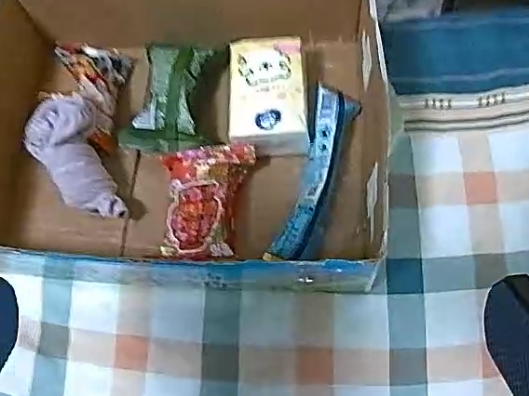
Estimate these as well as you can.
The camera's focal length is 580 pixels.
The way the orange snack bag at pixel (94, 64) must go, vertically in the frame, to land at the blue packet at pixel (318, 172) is down.
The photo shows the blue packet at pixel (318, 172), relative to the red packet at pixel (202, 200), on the right.
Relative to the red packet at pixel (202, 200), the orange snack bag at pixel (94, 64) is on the left in the image.
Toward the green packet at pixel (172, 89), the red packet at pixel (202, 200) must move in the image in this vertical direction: up.
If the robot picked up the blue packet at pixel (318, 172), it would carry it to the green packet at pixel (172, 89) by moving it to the left in the frame.
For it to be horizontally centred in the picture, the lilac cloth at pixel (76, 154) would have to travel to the right.
